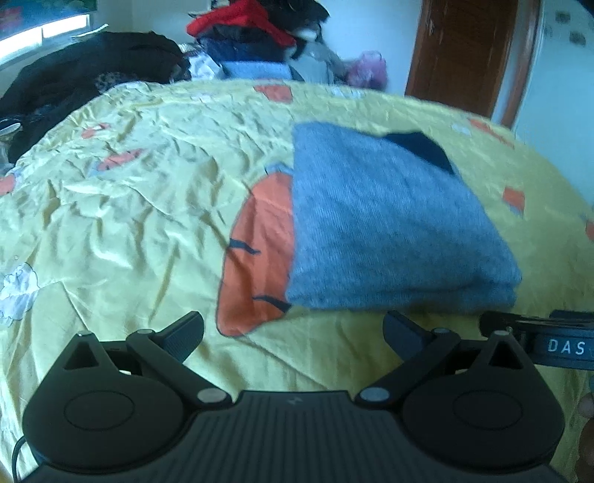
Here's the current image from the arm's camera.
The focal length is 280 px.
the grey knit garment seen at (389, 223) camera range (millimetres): 217
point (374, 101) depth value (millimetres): 578
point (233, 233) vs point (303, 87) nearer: point (233, 233)
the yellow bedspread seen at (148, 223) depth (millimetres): 233
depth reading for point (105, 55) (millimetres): 537
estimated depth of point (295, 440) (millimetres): 46
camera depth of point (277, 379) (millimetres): 153
